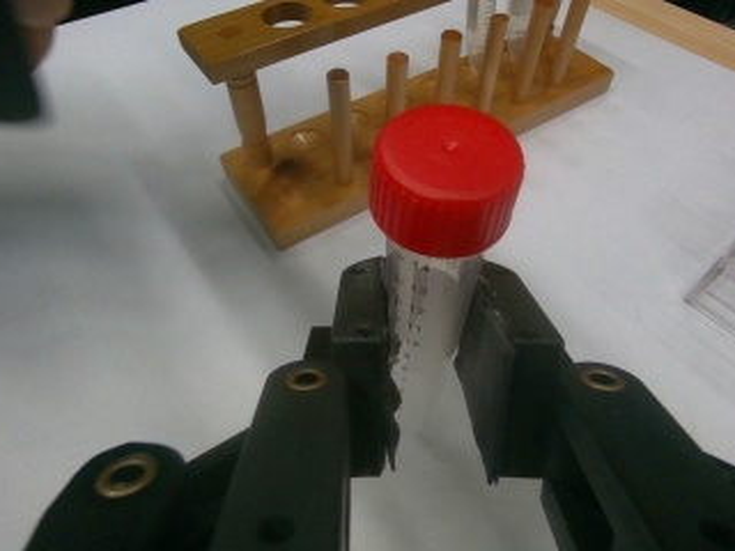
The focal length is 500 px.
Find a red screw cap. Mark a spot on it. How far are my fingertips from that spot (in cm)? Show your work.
Where the fingertips would meet: at (415, 303), depth ≈ 11.2 cm
Red screw cap: at (449, 164), depth ≈ 5.4 cm
Forward = object depth − fingertip depth = 5.4 − 11.2 = -5.8 cm
Right of the fingertips ≈ -0.1 cm
Down from the fingertips ≈ -1.9 cm
Straight-line distance = √(forward² + right² + down²) = √((-5.8)² + (-0.1)² + (-1.9)²) = 6.1 cm
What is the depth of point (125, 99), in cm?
32.7
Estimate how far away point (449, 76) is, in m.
0.240
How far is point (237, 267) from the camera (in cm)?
24.2
